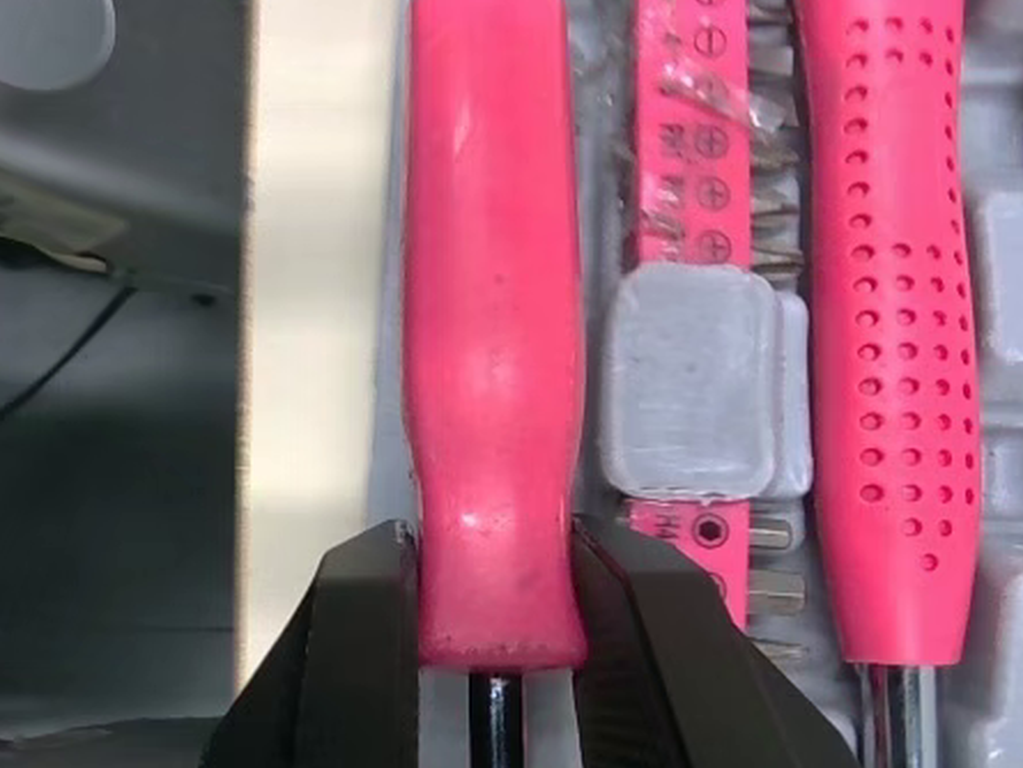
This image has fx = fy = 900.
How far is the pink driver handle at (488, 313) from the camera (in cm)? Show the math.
True size: about 1.9 cm
Opposite edges: (402, 314), (579, 313)
Size in pixels = sqrt((579 - 402)^2 + (314 - 313)^2) = 177 px
Depth = focal length * true size / size in pixels = 900 * 1.9 / 177 = 9.7 cm
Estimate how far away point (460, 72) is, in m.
0.100
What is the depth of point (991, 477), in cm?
12.7
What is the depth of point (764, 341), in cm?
11.8
